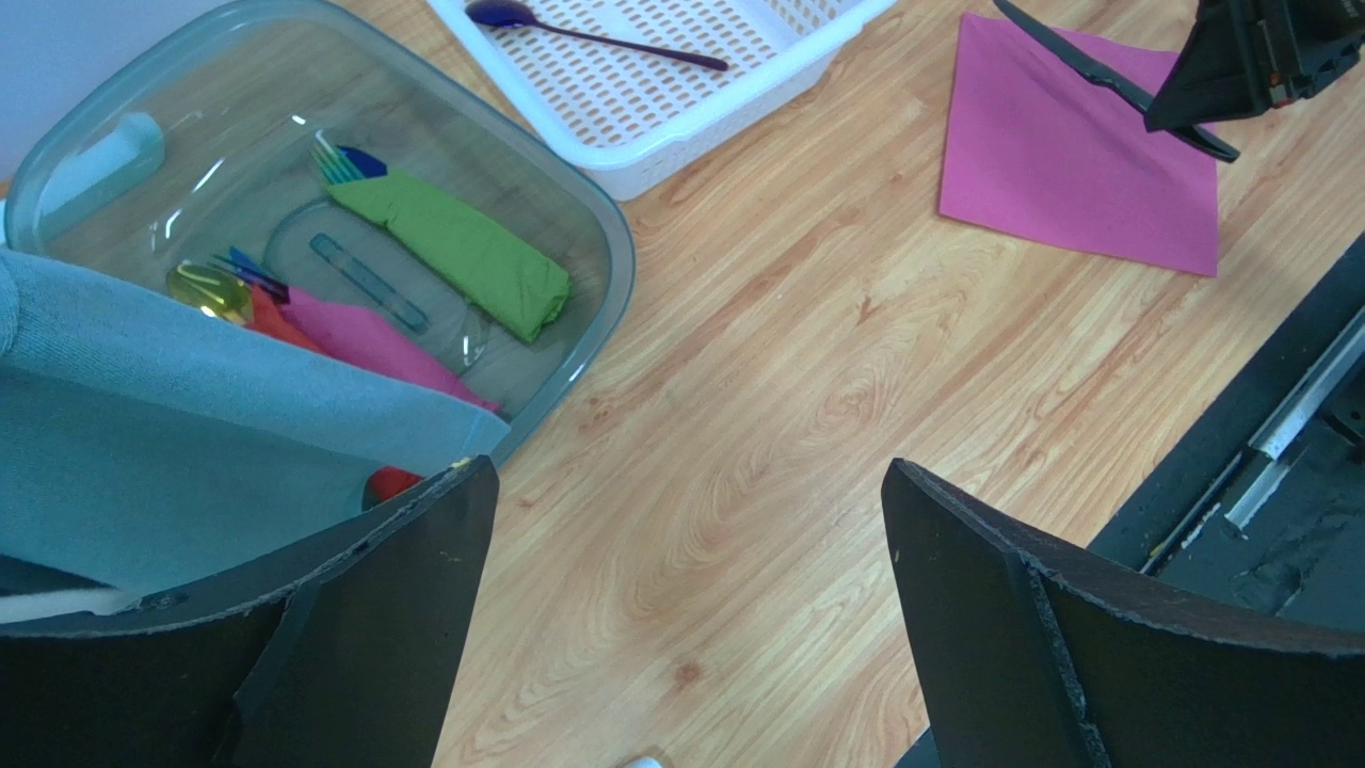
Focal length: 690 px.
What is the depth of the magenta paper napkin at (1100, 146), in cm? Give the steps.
Real span ≈ 20.3 cm
Endpoints: (949, 117), (1216, 169)
Span in the image = √((1216 - 949)² + (169 - 117)²) = 272 px
Distance from the camera = focal length · real span / span in the image = 690 · 20.3 / 272 = 51.5 cm
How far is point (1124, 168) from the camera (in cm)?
51.5
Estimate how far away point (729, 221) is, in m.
0.498
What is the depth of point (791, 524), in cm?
43.1
